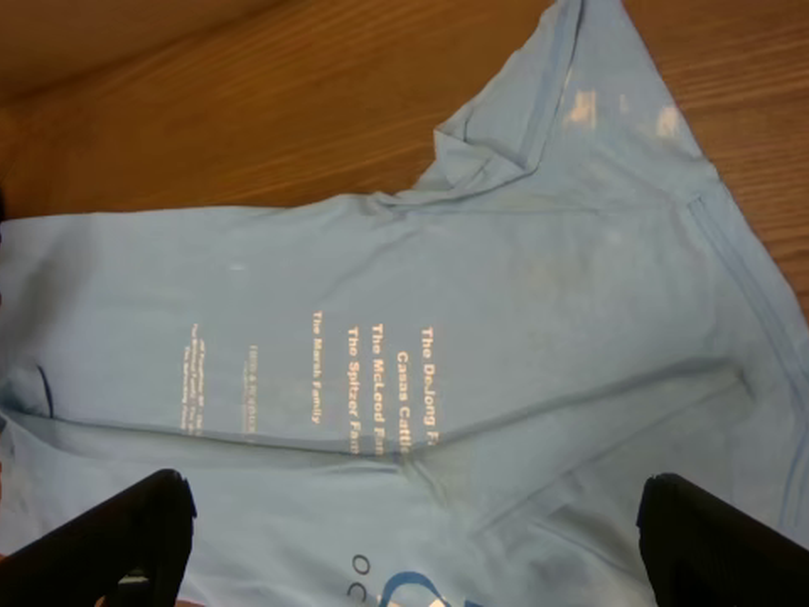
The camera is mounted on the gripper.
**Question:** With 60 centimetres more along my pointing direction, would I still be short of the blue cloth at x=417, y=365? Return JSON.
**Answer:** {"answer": false}

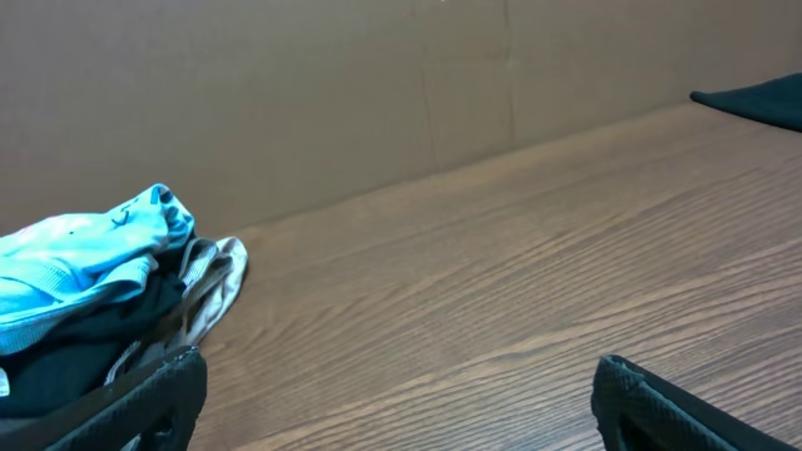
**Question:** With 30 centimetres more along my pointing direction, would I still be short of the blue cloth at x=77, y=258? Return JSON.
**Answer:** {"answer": false}

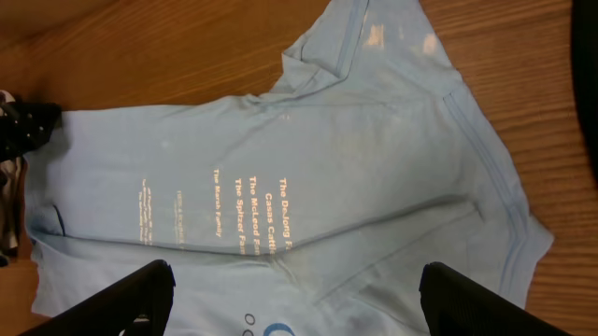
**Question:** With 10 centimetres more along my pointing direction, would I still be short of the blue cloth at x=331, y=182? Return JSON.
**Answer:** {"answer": true}

